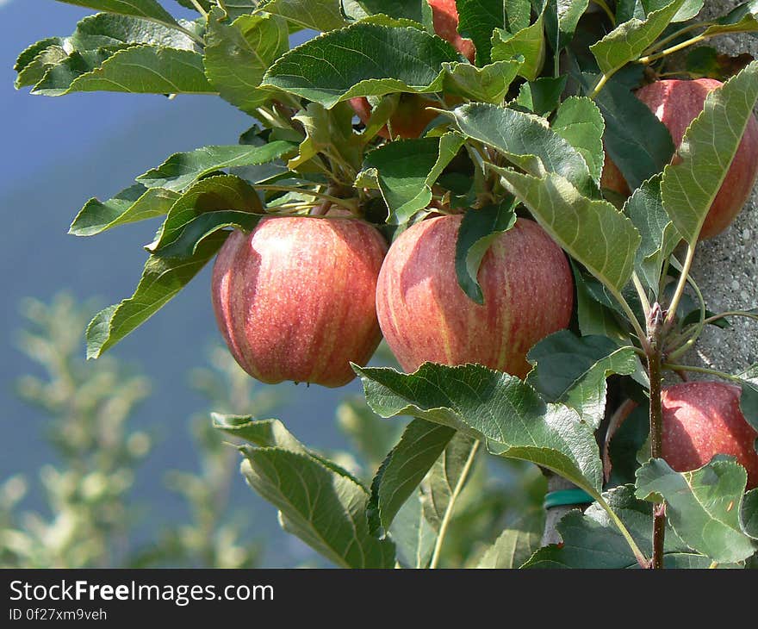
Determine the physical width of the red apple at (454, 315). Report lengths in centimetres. 7.7
